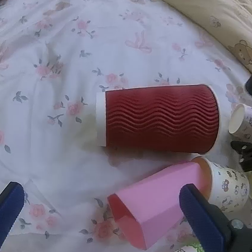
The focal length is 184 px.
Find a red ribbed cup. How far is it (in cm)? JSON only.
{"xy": [159, 119], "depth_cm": 16.8}
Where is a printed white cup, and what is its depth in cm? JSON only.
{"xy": [228, 188], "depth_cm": 15.0}
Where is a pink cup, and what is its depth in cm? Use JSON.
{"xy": [153, 203], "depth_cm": 14.1}
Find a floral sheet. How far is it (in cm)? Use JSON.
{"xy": [40, 89], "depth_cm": 23.8}
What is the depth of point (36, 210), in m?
0.179
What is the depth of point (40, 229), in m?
0.170
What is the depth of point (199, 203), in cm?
8.4
